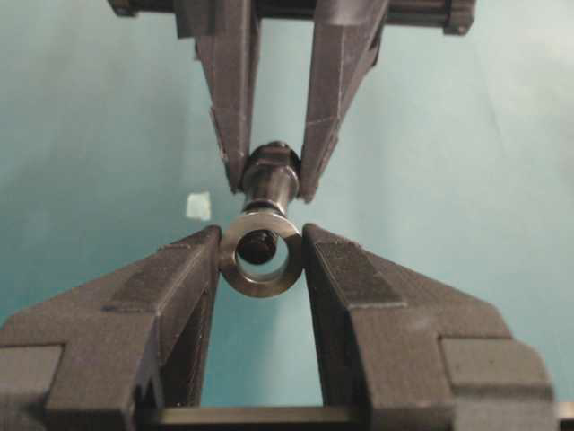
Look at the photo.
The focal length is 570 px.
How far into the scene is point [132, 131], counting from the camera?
That's 291 millimeters.

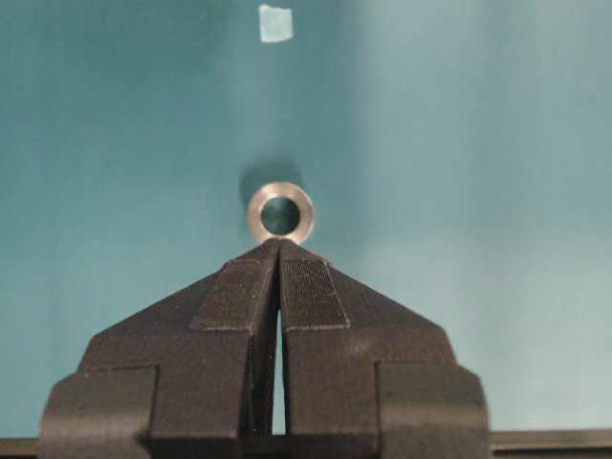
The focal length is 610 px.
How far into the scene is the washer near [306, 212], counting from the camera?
That's 222 millimeters.

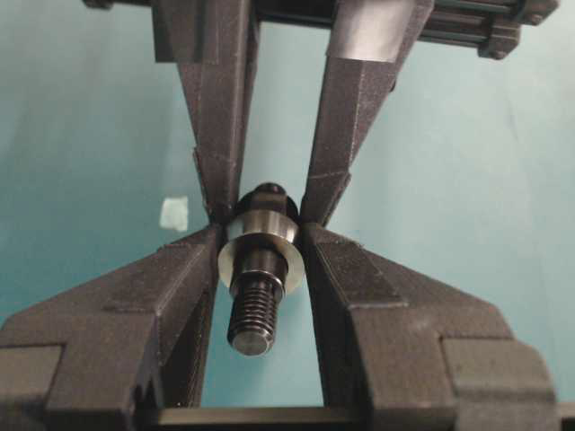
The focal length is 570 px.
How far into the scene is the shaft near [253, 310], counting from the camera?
That's 142 millimeters.

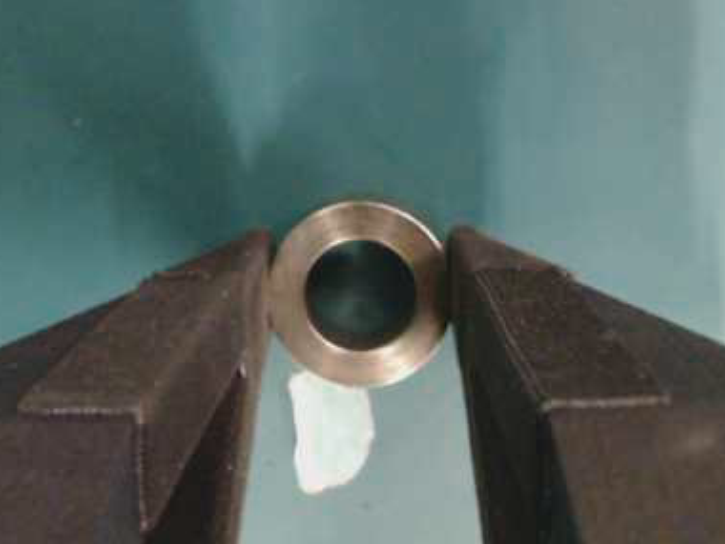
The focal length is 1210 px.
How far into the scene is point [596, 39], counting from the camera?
That's 160 millimeters.

